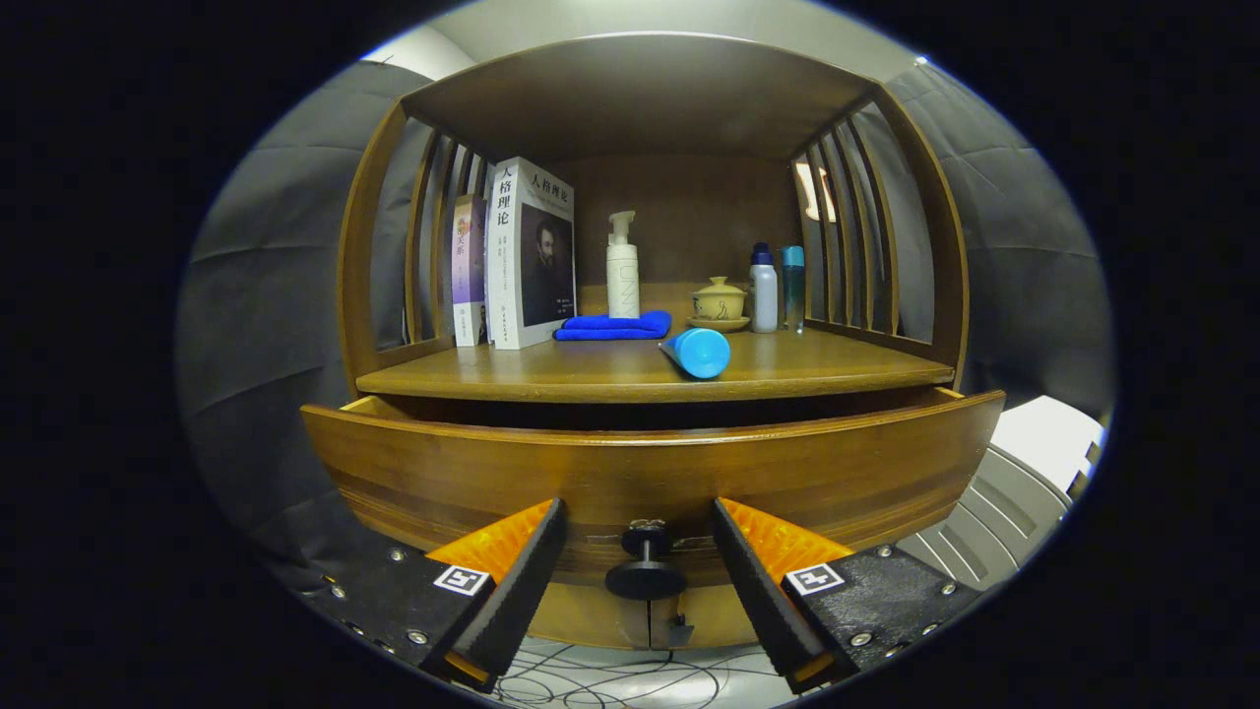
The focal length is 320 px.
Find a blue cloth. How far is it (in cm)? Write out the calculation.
Pixel: (588, 326)
Edge pixels: (561, 327), (670, 324)
Size in the image = sqrt((670 - 561)^2 + (327 - 324)^2) = 109 px
Physical size ≈ 13.7 cm
Depth = focal length * physical size / size in the image = 320 * 13.7 / 109 = 40.2 cm
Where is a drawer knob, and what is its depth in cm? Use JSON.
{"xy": [645, 579], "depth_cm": 10.5}
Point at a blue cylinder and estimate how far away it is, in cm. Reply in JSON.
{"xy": [697, 348], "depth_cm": 19.5}
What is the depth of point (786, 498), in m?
0.14
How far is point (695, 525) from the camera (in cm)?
14.2
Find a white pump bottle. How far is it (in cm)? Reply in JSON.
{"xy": [623, 254], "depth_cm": 41.2}
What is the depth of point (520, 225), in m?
0.32
